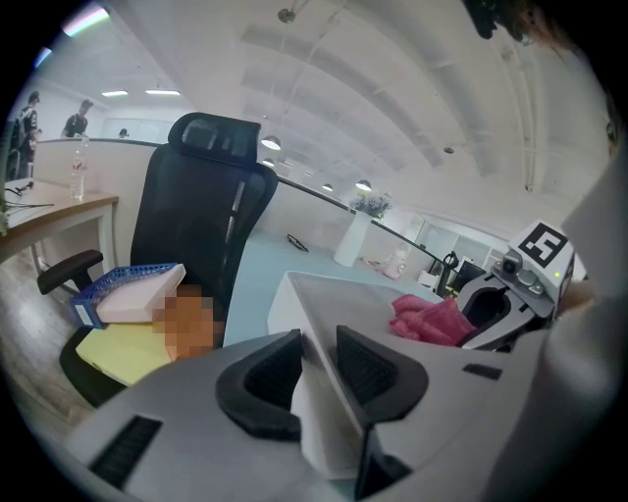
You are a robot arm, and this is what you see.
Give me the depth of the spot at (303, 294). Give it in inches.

5.5 in.

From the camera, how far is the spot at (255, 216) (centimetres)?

I'd estimate 47.1 cm.

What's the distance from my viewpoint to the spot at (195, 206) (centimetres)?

Roughly 40.6 cm.

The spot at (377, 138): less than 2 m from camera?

nope

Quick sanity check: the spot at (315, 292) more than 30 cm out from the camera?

nope

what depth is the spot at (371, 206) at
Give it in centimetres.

I'd say 52.6 cm.

